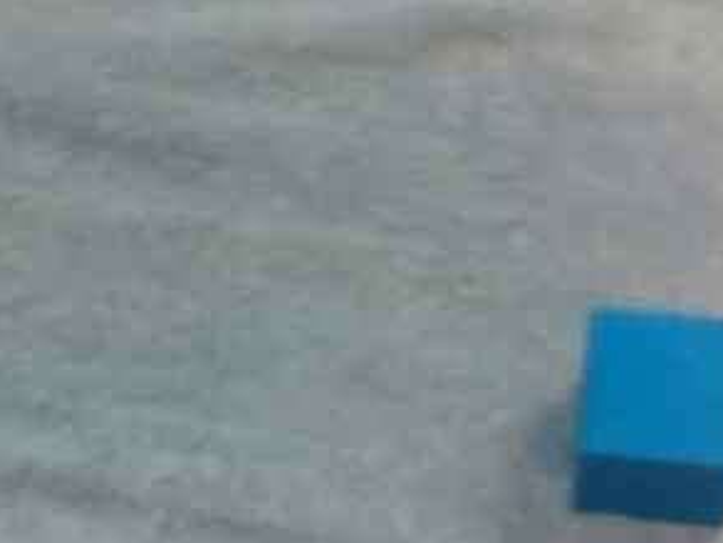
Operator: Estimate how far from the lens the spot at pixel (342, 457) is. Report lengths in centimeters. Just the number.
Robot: 39.0
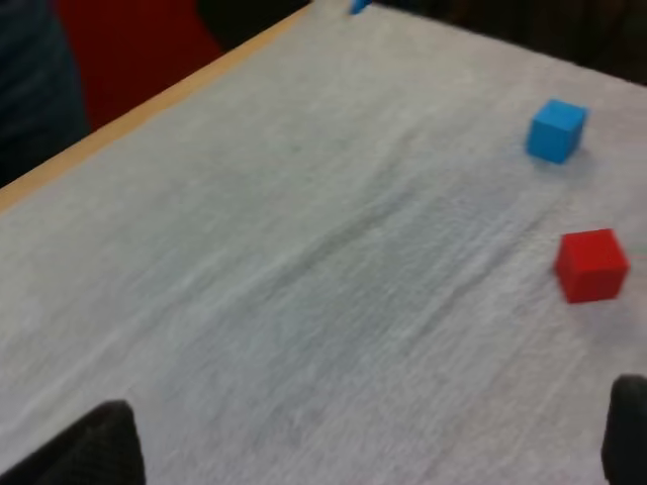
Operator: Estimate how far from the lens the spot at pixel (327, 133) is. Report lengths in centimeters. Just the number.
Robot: 65.0
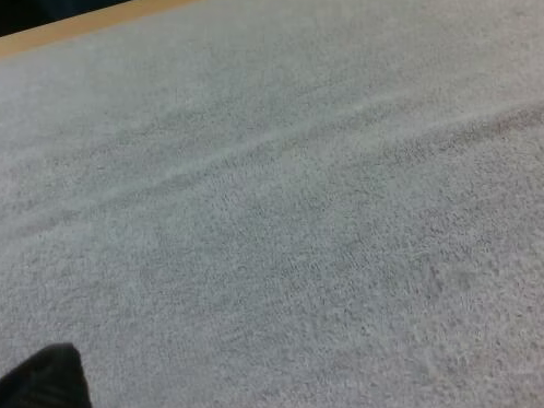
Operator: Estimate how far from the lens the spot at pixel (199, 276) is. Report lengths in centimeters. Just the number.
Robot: 38.0
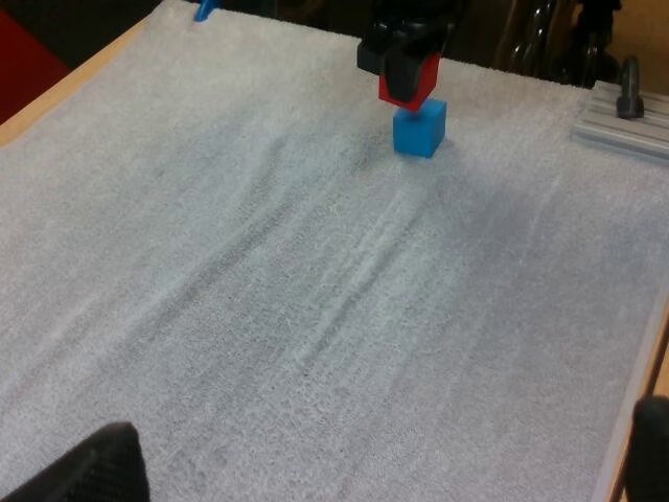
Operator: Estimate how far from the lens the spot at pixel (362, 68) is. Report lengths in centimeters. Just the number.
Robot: 48.7
